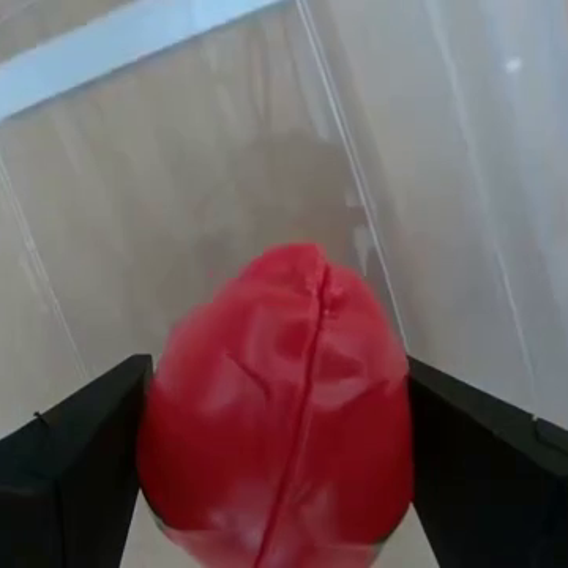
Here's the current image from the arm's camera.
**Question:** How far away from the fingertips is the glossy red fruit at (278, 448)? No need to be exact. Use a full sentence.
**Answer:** The gap from the gripper tips to the glossy red fruit at (278, 448) is around 3 cm.

